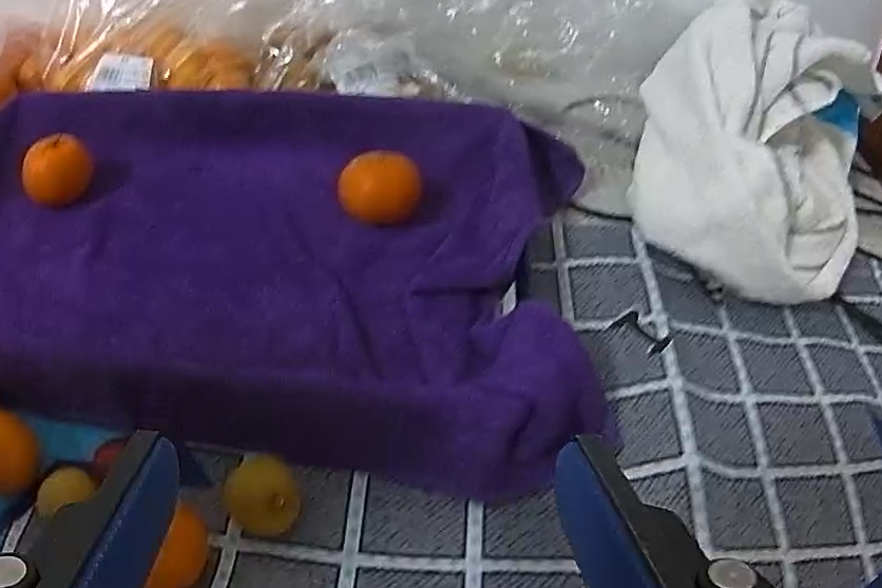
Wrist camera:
Q1. If this photo were flipped vertically, which side would the white cloth located at (753,179) be on, right or left?
A1. right

Q2. Suppose the picture is rotated 270 degrees clockwise. Is the purple towel located at (226,296) then in the bottom or top half?
A2. bottom

Q3. Swinging the camera right or left: which one points it more at the white cloth located at (753,179)?
A3. right

Q4. Suppose the yellower fruit located at (261,494) gets nudged to the right in the picture; would it end up more centred?
A4. yes

Q5. If the yellower fruit located at (261,494) were dragged vertically to the bottom of the photo, would the bottom-right quarter contain it?
A5. no

Q6. If a gripper carried one of them right in front of its camera, which would leave less of the scene visible, the purple towel located at (226,296) or the yellower fruit located at (261,494)?
A6. the purple towel

